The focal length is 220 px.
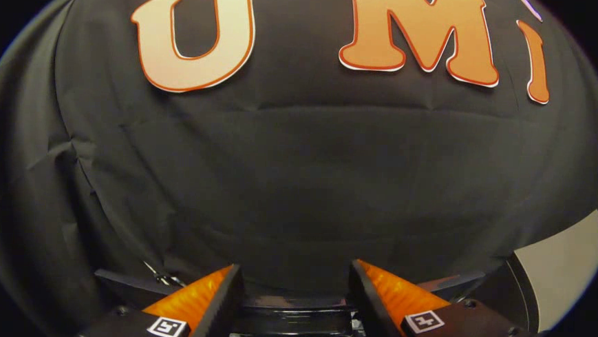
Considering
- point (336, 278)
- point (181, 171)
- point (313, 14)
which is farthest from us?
point (336, 278)

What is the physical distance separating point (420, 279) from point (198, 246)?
2.405ft

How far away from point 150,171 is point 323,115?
43.6 cm

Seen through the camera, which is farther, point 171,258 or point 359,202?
point 171,258

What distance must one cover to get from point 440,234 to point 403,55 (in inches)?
20.12

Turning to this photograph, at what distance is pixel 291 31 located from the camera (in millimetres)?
300

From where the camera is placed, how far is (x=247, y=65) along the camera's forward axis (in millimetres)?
335

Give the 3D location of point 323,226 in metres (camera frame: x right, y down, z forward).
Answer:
(0.056, 0.151, 0.491)

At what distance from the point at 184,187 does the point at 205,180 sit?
0.072 m

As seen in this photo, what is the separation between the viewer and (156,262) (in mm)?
571

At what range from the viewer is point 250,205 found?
0.479 meters

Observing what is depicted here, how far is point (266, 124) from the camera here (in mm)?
389

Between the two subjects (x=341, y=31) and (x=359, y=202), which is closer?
(x=341, y=31)

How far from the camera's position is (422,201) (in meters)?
0.450

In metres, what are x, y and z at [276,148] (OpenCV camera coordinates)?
(-0.042, -0.043, 0.411)

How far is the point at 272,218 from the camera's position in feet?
1.614

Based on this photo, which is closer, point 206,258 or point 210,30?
point 210,30

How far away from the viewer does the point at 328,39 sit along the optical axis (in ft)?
1.001

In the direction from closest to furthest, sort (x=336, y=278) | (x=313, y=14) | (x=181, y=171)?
(x=313, y=14)
(x=181, y=171)
(x=336, y=278)

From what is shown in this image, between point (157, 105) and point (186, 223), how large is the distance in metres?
0.367

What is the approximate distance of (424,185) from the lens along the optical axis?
1.416 ft

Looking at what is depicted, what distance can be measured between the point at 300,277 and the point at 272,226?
0.235 m

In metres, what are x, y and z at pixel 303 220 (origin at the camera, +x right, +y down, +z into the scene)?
(0.011, 0.133, 0.487)
